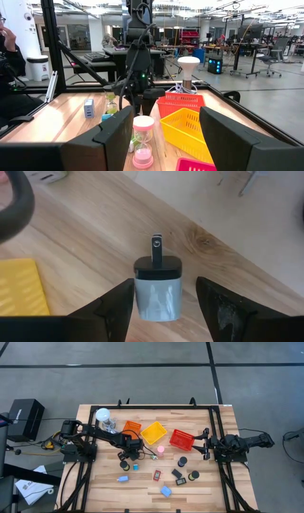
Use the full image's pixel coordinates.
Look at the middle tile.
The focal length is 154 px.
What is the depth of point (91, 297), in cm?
13.7
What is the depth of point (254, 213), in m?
0.095
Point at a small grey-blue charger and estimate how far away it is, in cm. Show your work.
Pixel: (158, 293)
Edge pixels: (134, 277), (181, 277)
Size in pixels = 181 - 134 = 47 px
Physical size ≈ 2.9 cm
Depth = focal length × physical size / size in pixels = 154 × 2.9 / 47 = 9.5 cm
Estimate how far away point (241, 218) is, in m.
0.097
